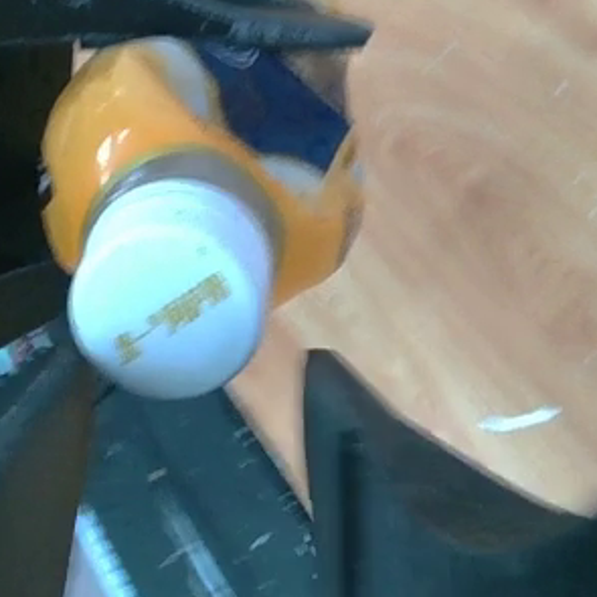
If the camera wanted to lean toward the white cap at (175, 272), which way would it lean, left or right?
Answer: left
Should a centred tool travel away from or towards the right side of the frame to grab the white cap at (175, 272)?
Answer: away from
